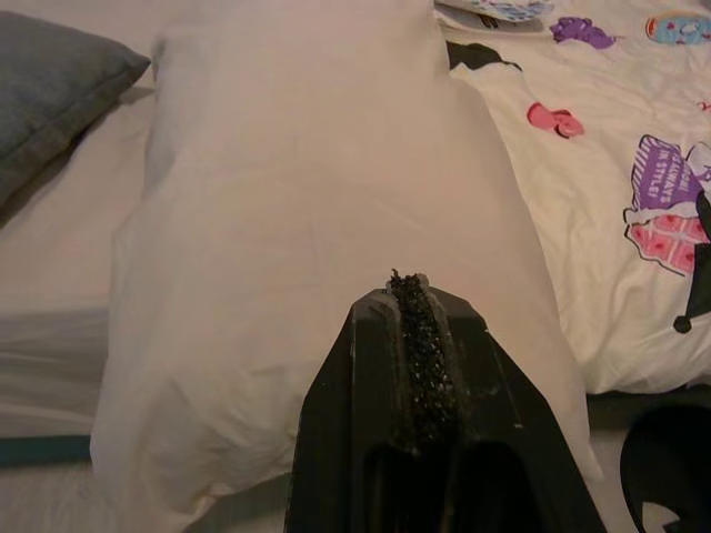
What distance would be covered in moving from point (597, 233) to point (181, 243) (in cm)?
39.9

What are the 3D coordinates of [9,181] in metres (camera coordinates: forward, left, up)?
(0.446, 0.345, 0.079)

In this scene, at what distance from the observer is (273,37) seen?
438 mm

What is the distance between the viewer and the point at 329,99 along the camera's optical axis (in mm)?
386

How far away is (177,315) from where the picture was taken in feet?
1.019

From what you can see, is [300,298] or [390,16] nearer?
[300,298]

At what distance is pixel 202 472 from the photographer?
0.343 m

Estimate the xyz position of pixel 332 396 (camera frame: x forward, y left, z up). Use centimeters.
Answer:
(6.9, 0.4, -2.1)

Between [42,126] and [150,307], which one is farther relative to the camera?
[42,126]

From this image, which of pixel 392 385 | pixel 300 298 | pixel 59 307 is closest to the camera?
pixel 392 385

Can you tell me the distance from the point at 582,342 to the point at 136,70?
62.3cm

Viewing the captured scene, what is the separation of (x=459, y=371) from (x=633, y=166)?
0.565 metres

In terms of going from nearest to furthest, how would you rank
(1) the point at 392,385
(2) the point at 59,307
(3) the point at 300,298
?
(1) the point at 392,385, (3) the point at 300,298, (2) the point at 59,307

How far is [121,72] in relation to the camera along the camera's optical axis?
566 millimetres

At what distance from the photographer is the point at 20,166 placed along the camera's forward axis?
0.455 metres

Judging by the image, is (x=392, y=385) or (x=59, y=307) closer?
(x=392, y=385)

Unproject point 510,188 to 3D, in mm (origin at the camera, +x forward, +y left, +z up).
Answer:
(398, -136, 64)

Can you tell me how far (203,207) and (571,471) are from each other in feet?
1.049

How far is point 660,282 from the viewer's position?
0.452 m

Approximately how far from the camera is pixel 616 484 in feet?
2.566

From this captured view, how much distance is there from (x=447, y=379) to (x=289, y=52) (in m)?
0.420

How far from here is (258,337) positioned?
1.001 feet

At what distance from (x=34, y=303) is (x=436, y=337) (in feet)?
1.603
